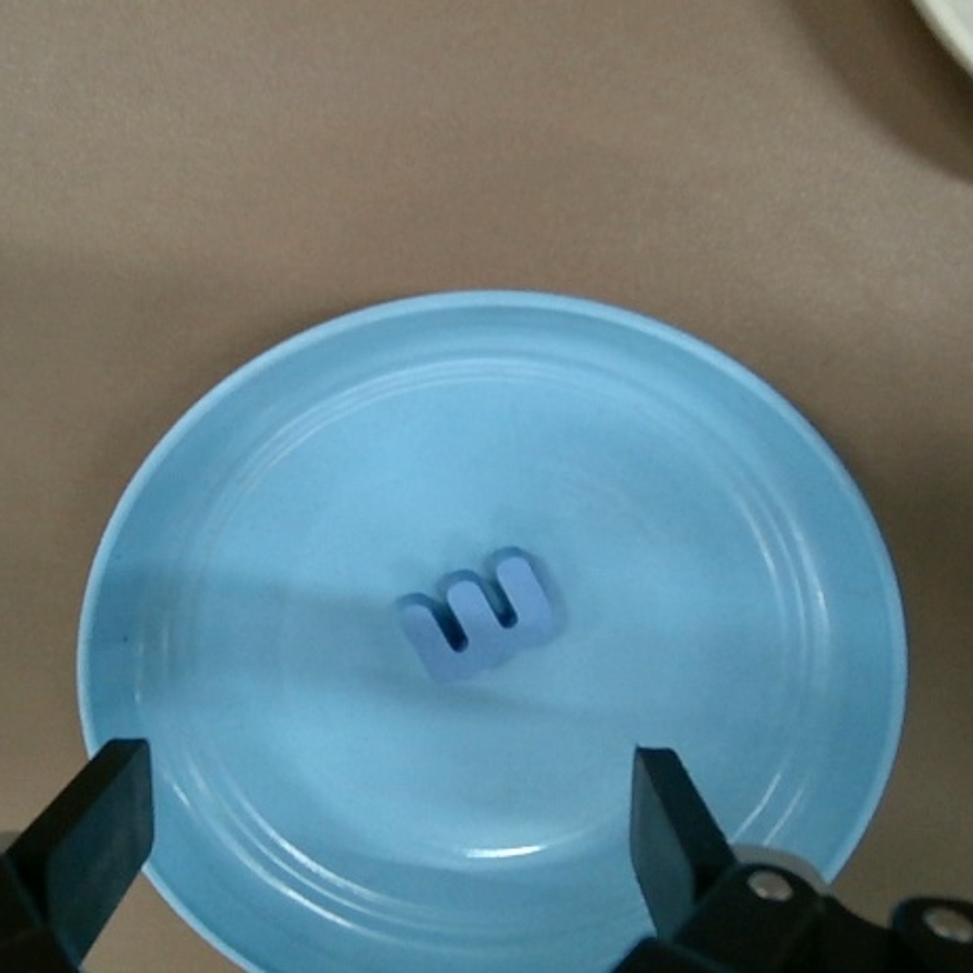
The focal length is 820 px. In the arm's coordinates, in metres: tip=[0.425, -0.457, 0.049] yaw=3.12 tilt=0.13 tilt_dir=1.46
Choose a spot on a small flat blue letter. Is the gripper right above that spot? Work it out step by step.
Small flat blue letter: pixel (483, 613)
Where the gripper would land: (407, 668)
Offset right in the image ~ 0.020 m
Offset up in the image ~ 0.018 m
Image right, in the arm's axes = (cos(yaw), sin(yaw)) = (cos(3.12), sin(3.12)) = (-1.000, 0.022)
Image up, in the arm's axes = (-sin(yaw), cos(yaw)) = (-0.022, -1.000)
Move = offset right * image right + offset up * image up = 0.020 * (-1.000, 0.022) + 0.018 * (-0.022, -1.000) = (-0.020, -0.018) m
Goal = tip + move = (0.425, -0.457) + (-0.020, -0.018) = (0.405, -0.475) m
Length of the move = sqrt((-0.020)**2 + (-0.018)**2) = 0.027 m
Lined up (within 0.02 m)? 0.027 >= 0.02, so no
